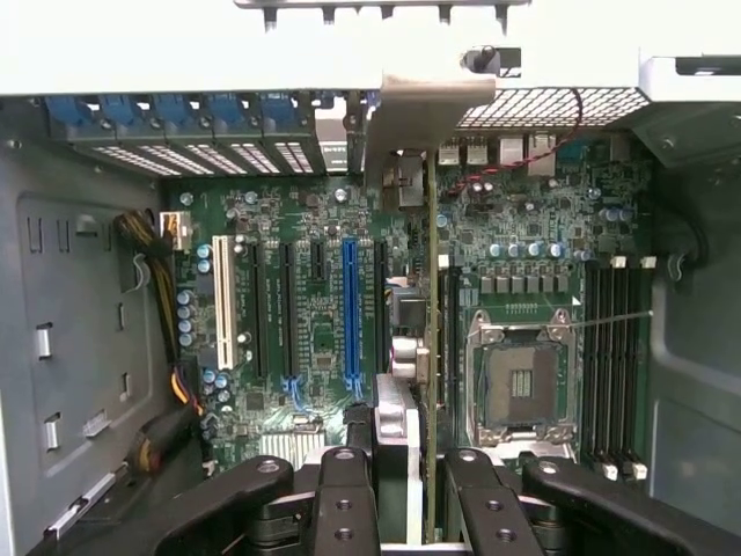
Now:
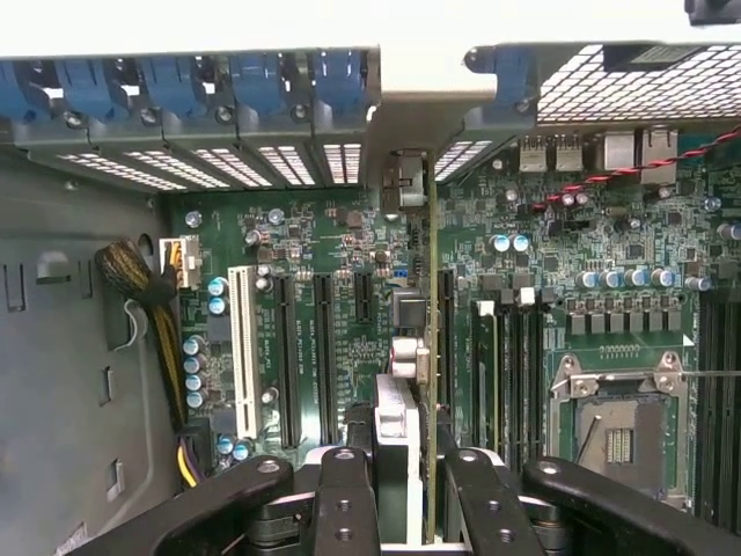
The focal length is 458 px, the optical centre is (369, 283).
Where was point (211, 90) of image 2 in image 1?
[196, 107]
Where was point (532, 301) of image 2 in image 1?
[446, 265]
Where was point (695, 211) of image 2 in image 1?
[581, 198]
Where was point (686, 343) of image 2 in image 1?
[574, 303]
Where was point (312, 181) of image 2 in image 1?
[277, 170]
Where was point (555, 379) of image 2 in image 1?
[469, 329]
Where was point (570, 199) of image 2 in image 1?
[478, 187]
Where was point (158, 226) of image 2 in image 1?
[158, 203]
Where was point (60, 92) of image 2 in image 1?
[98, 106]
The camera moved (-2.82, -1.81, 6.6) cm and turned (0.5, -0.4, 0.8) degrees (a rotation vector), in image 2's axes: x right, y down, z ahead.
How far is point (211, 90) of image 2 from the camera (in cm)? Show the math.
In image 1: (196, 107)
Lens distortion: small
With the camera's turn undone = (196, 107) rotated by (-0.5, 0.4, -0.8) degrees = (198, 114)
Shift in y = 114 - 90 = 24 px
Pixels from centre = 114 - 283 = -169 px
Depth = (focal length · move down - pixels from centre · move ahead) / shift = (458 · (-1.81) - (-169) · 6.6) / 24 = (-828.98 - (-1115.4)) / 24 = 286.42 / 24 = 11.9 cm
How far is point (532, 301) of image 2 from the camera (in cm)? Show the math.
In image 1: (446, 265)
Lens distortion: small
With the camera's turn undone = (446, 265) rotated by (-0.5, 0.4, -0.8) degrees = (449, 268)
Shift in x = 449 - 532 = -83 px
Pixels from centre = 449 - 369 = 80 px
Depth = (focal length · move right - pixels from centre · move ahead) / shift = (458 · (-2.82) - 80 · 6.6) / (-83) = (-1291.56 - 528) / (-83) = -1819.56 / (-83) = 21.9 cm
